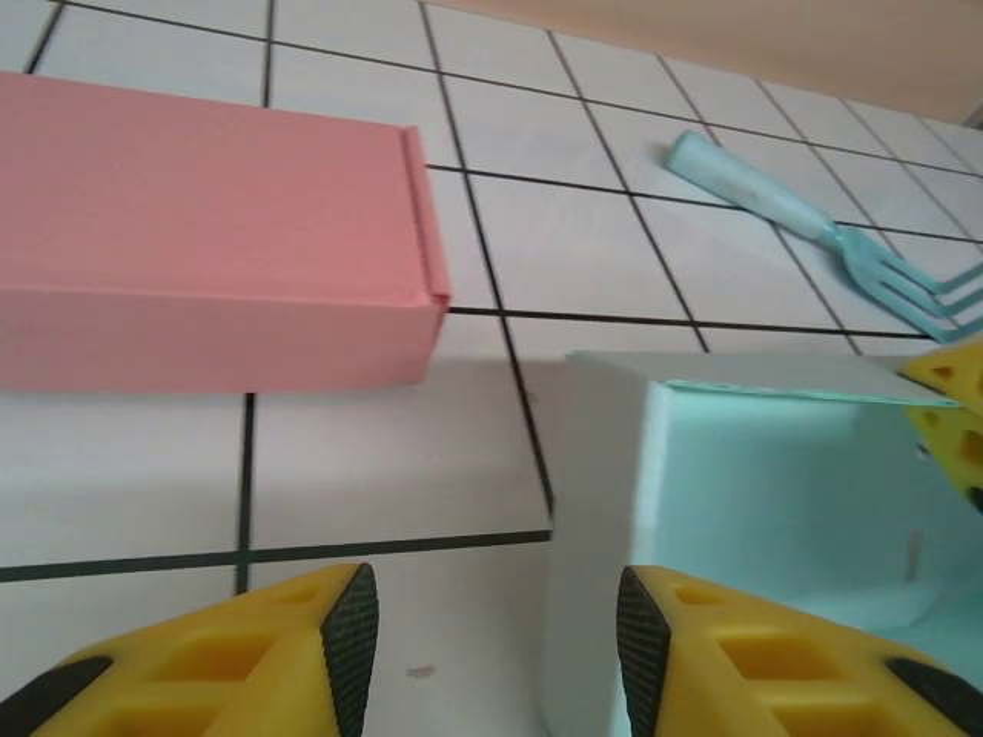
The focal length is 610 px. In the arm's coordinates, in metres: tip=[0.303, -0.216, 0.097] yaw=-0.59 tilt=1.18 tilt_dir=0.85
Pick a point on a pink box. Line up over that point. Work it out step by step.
Pink box: pixel (195, 244)
Going straight down, the gripper lands at: (391, 711)
Offset right in the image ≈ -0.079 m
Offset up in the image ≈ 0.111 m
Image right, in the arm's axes = (cos(yaw), sin(yaw)) = (cos(-0.59), sin(-0.59)) = (0.831, -0.556)
Image up, in the arm's axes = (-sin(yaw), cos(yaw)) = (0.556, 0.831)
Move = offset right × image right + offset up × image up = -0.079 × (0.831, -0.556) + 0.111 × (0.556, 0.831) = (-0.004, 0.136) m
Target = tip + move = (0.303, -0.216) + (-0.004, 0.136) = (0.299, -0.080) m
Distance to move = √((-0.004)² + 0.136²) = 0.136 m
Already lined up (within 0.02 m)? 0.136 ≥ 0.02, so no
